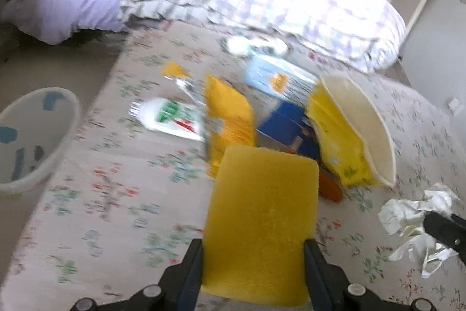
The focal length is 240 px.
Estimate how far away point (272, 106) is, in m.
0.31
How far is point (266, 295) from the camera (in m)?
0.10
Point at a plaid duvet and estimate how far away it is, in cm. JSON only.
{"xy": [263, 1], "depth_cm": 37.4}
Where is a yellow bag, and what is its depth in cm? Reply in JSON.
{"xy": [340, 136], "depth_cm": 23.2}
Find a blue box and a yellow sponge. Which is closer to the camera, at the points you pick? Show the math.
Blue box: at (286, 125), depth ≈ 26.1 cm
Yellow sponge: at (261, 221), depth ≈ 11.6 cm
Depths: 11.6 < 26.1
Closer to the camera: yellow sponge
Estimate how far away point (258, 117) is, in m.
0.29
